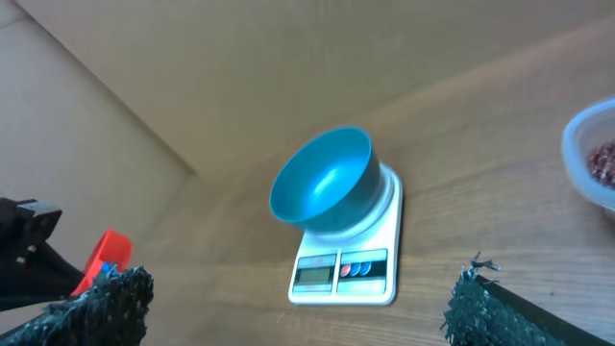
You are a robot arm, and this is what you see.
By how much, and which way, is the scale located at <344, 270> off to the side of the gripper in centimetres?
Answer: right 4.8 cm
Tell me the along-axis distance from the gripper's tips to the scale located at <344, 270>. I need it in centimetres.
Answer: 23.4 cm
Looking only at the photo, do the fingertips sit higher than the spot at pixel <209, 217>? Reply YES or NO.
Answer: NO
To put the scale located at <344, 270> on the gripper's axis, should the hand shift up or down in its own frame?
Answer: down
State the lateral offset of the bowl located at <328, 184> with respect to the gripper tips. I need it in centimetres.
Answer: right 3.4 cm
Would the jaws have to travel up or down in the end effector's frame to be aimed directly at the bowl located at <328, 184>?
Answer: down
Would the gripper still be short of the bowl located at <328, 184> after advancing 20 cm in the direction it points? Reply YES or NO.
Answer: YES
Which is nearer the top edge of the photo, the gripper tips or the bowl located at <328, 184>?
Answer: the bowl located at <328, 184>
